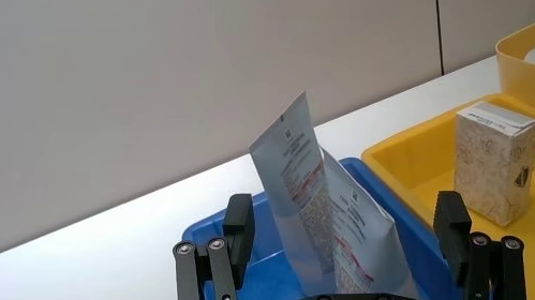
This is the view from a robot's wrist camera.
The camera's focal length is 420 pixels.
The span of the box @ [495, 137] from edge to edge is 64 mm.
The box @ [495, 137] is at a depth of 336 mm.
